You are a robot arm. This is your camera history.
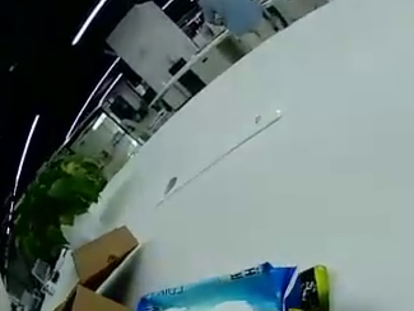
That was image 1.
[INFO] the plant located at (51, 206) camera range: 26 inches.
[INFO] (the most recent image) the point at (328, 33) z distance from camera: 19 inches.
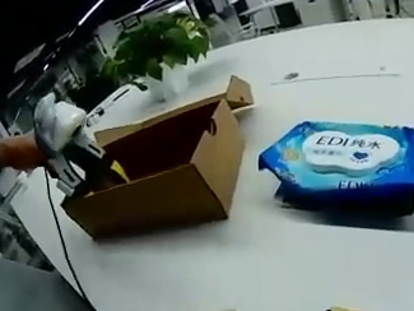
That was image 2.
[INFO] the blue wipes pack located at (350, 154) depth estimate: 10 inches.
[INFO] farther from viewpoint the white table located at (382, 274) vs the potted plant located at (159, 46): The potted plant.
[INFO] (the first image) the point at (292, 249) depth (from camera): 7 inches.
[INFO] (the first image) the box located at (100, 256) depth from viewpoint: 13 inches.
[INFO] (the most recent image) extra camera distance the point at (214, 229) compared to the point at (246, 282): 3 inches.
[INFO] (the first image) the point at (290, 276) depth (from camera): 5 inches.
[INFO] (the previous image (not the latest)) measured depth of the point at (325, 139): 10 inches.
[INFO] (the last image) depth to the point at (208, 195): 12 inches.
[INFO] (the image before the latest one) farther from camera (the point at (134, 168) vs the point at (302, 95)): The point at (134, 168).
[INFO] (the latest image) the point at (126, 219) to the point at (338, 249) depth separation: 6 inches.
